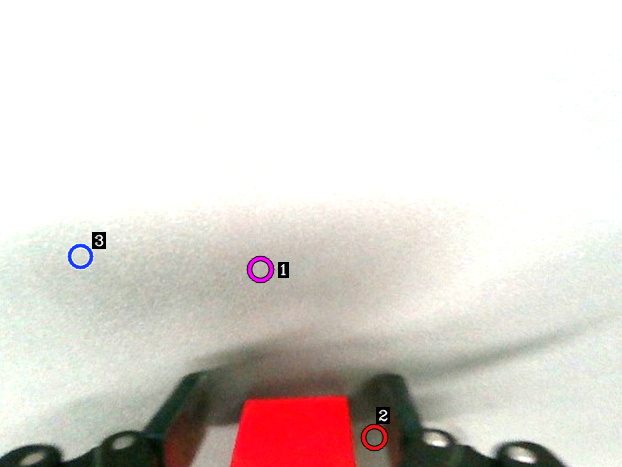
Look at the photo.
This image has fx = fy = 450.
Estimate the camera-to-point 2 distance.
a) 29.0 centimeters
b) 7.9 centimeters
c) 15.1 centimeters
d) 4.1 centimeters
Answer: c) 15.1 centimeters
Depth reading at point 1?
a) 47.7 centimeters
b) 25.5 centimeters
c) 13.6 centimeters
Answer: c) 13.6 centimeters
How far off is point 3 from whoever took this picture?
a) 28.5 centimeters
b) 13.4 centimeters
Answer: b) 13.4 centimeters
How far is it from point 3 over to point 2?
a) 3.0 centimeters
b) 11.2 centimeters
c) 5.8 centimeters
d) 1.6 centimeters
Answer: b) 11.2 centimeters
